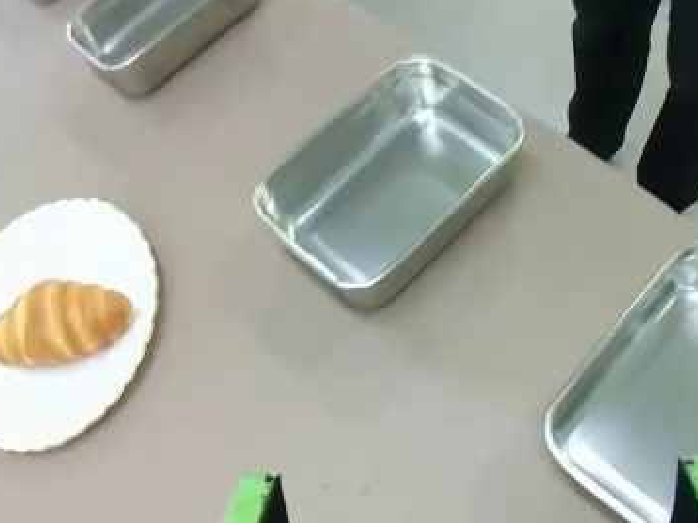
- the bread at (x=57, y=324) distance to camera: 51.3 cm.
- the spot at (x=185, y=22) camera depth: 62.8 cm.
- camera range to the spot at (x=453, y=38): 184.8 cm.
- viewer distance to the spot at (x=226, y=241): 56.5 cm.
- the spot at (x=583, y=128) depth (from camera): 141.4 cm.
- the spot at (x=583, y=414) range from camera: 44.1 cm.
- depth at the spot at (x=308, y=410): 48.6 cm.
